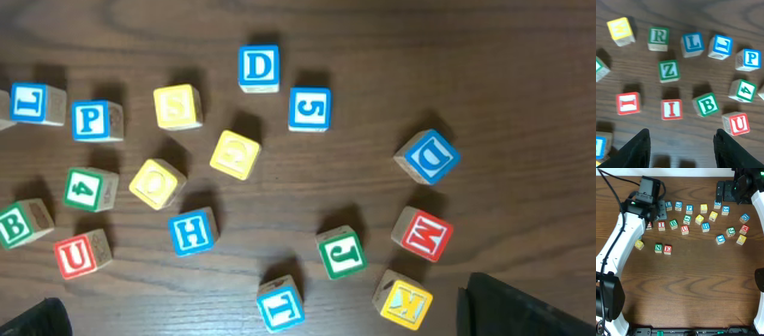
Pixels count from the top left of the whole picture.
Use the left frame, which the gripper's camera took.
The distance from the camera to the yellow cube at column 177, row 104 is 30.0 centimetres.
To fit around the yellow cube at column 177, row 104, the fingers should spread 3.5 centimetres.
